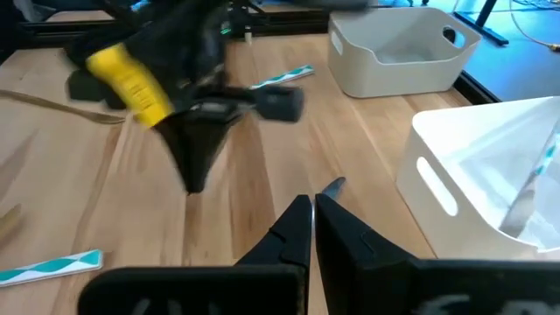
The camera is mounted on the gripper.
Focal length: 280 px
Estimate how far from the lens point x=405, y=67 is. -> approx. 39.2 cm
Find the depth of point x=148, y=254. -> approx. 25.4 cm
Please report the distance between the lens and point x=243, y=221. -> approx. 27.9 cm
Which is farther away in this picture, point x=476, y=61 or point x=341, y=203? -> point x=476, y=61
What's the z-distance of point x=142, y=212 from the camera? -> approx. 28.4 cm
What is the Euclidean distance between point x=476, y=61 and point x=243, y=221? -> approx. 266.2 cm
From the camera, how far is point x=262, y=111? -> approx. 20.8 cm
